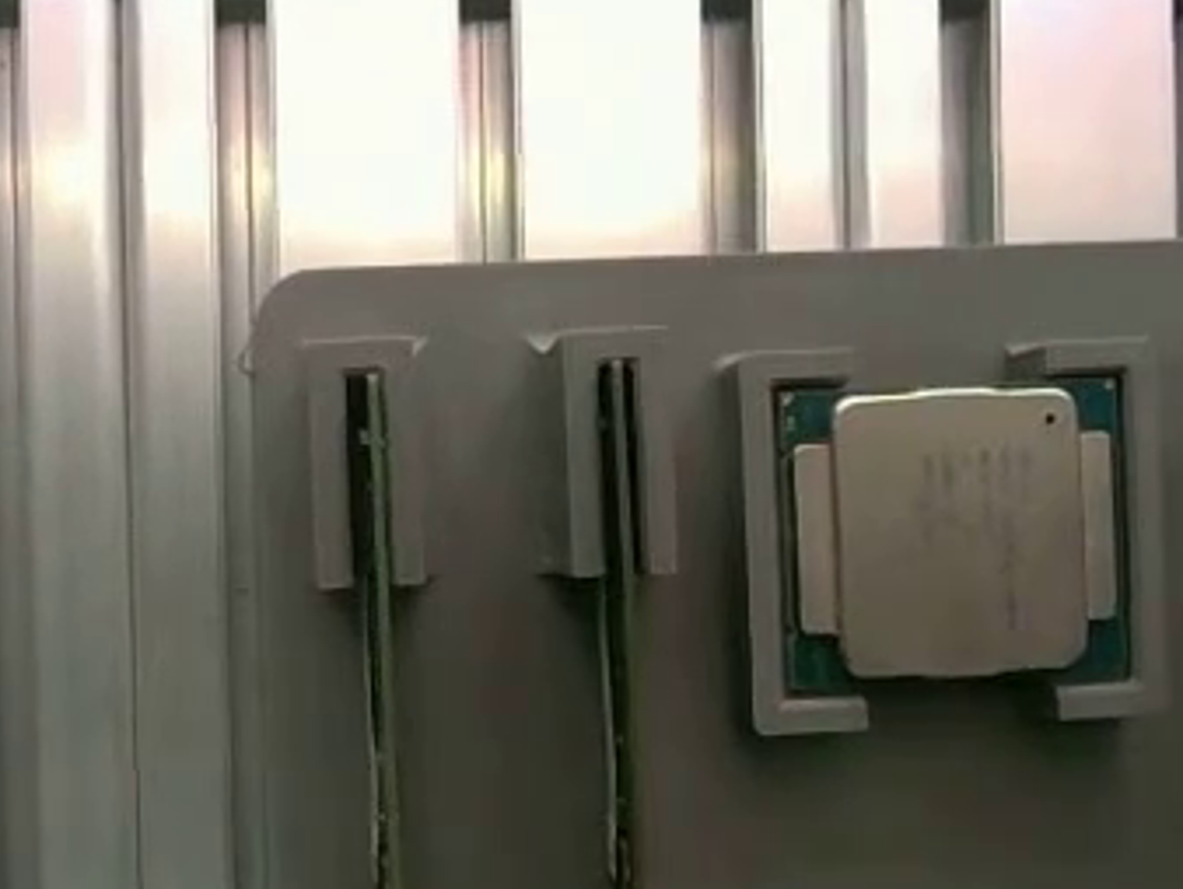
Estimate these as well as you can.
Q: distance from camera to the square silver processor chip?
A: 20.6 cm.
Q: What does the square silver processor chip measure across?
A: 3.8 cm.
